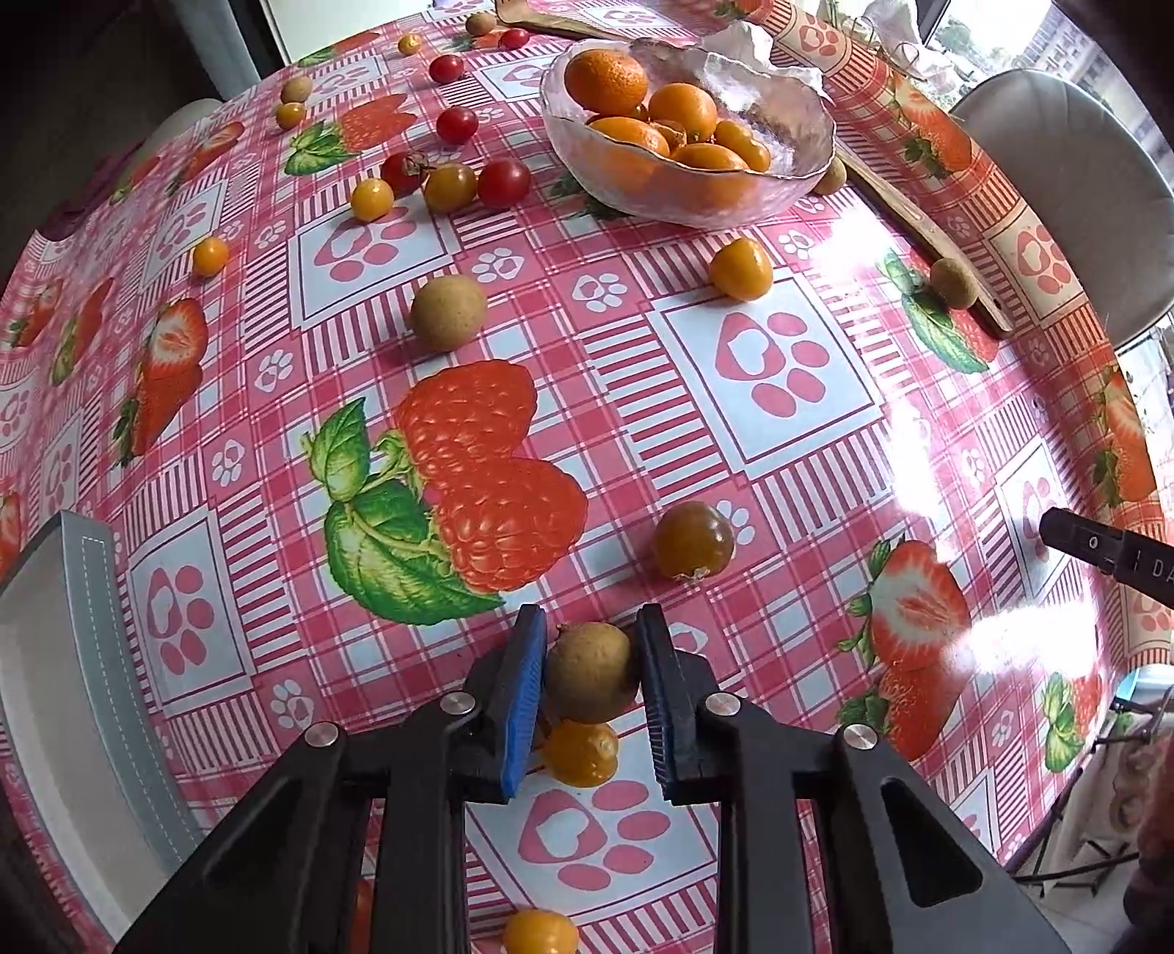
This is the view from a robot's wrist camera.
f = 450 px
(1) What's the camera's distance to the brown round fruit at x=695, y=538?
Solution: 0.117 m
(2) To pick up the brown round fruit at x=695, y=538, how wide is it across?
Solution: 0.022 m
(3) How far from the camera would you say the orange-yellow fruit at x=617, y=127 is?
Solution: 0.131 m
